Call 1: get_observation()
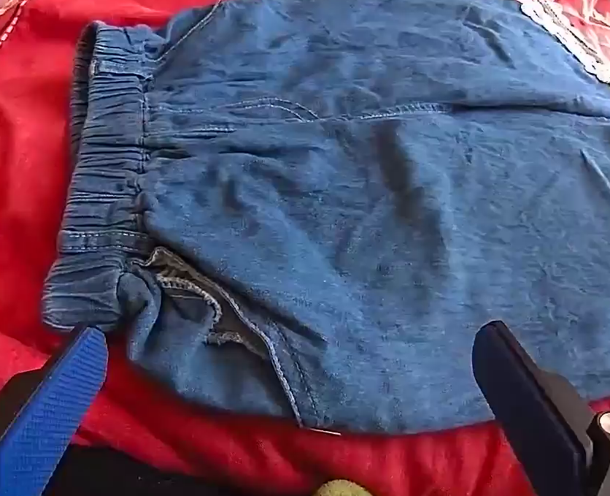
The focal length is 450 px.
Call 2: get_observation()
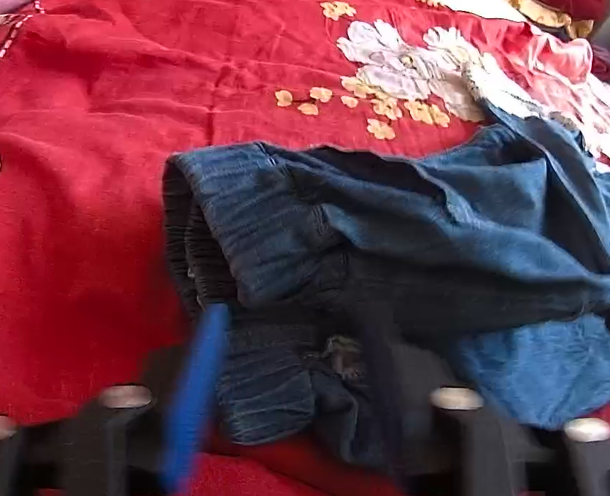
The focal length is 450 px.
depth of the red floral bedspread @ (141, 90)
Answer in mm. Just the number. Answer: 296
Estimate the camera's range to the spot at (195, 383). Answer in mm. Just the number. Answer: 85
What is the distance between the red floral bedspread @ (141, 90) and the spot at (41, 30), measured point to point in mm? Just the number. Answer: 99
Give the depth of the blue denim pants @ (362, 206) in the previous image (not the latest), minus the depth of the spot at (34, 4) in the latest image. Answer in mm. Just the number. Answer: -124
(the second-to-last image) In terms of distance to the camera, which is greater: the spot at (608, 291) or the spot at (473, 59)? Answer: spot at (473, 59)
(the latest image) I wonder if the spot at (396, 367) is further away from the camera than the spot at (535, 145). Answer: nope
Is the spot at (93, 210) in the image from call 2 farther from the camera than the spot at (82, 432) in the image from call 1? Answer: yep
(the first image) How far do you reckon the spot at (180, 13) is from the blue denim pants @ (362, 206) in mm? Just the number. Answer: 219
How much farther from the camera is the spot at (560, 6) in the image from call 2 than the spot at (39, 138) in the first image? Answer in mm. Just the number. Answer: 1338
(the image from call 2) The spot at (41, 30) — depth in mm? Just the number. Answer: 269
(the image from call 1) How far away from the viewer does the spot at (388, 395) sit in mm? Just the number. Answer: 166
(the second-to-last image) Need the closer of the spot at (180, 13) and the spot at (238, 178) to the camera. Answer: spot at (238, 178)
